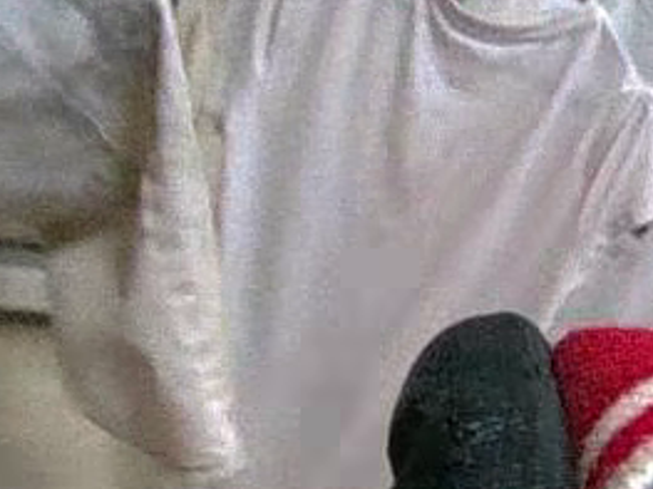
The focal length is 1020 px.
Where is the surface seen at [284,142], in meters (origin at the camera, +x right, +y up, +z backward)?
(-0.033, 0.085, -0.870)

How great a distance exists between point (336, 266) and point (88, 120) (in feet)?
1.050

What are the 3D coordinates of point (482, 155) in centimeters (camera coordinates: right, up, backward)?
(12.6, 7.1, -80.4)

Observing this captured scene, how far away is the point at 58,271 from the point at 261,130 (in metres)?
0.247

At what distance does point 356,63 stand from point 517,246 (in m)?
0.197

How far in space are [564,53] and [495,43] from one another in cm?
5.4

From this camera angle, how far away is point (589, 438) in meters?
0.071

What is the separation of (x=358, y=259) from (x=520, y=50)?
0.750 feet

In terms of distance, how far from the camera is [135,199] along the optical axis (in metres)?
0.611

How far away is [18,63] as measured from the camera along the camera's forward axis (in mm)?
586

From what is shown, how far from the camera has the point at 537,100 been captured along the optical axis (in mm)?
772

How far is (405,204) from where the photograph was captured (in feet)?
2.769

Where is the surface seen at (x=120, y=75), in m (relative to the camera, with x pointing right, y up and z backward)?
(-0.113, 0.094, -0.593)

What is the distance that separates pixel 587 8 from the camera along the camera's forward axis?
0.742 m

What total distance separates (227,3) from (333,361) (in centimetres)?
32.1

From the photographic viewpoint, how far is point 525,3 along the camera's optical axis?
2.522 ft

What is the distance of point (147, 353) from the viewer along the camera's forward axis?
24.32 inches

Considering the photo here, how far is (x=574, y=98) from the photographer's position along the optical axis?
0.760 meters
